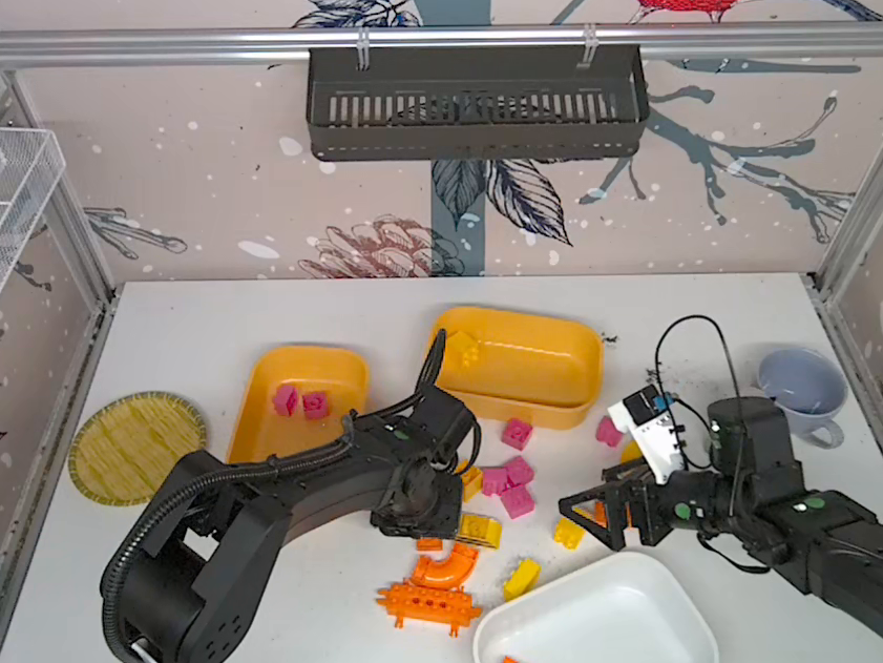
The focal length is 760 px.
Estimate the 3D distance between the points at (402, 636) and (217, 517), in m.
0.403
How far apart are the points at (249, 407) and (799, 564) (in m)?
0.690
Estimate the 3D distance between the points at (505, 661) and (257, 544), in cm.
45.1
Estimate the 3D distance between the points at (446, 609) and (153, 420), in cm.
49.2
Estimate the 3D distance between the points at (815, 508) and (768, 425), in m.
0.077
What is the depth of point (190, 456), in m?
0.548
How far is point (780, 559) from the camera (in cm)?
62.3
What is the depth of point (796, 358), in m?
1.051
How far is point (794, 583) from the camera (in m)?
0.623
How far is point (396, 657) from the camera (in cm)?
87.8
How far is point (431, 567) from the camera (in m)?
0.918
